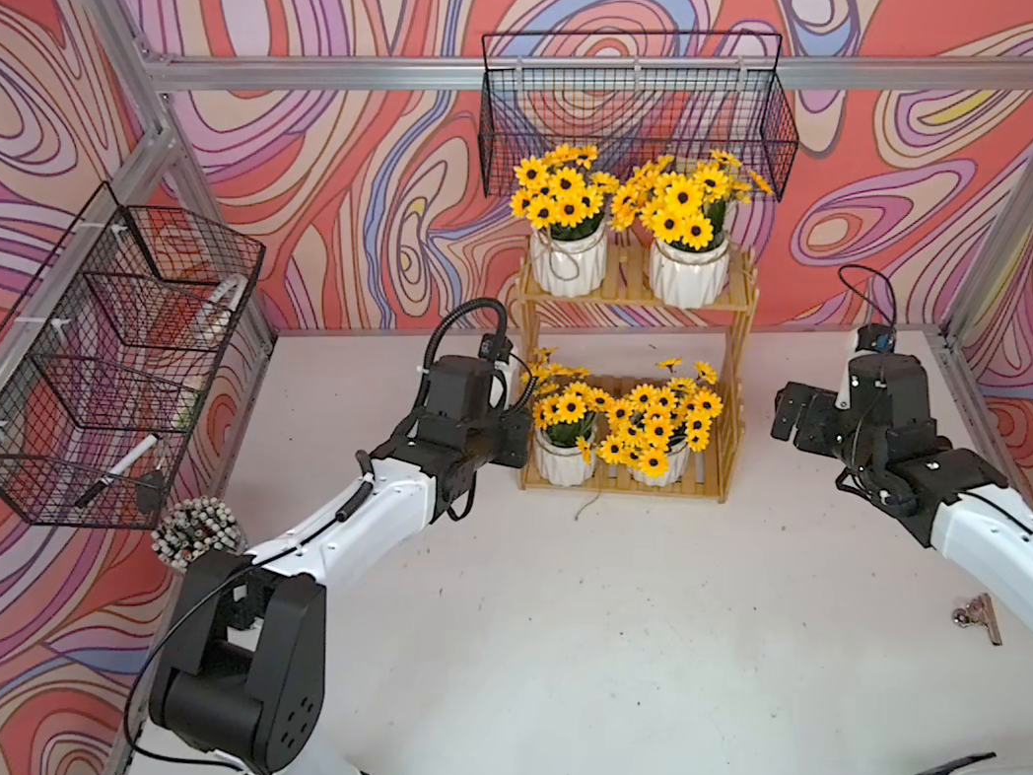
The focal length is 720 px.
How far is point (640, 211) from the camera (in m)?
0.78
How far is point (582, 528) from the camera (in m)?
1.00
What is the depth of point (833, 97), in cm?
97.5
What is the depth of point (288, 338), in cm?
124.5
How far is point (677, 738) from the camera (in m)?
0.82
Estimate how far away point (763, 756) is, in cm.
81.4
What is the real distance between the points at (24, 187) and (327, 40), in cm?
38.3
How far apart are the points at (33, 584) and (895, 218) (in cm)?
121.4
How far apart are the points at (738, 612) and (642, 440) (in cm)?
25.6
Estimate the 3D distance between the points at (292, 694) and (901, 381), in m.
0.53
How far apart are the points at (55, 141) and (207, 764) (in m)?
0.68
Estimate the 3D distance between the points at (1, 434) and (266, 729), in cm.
41.9
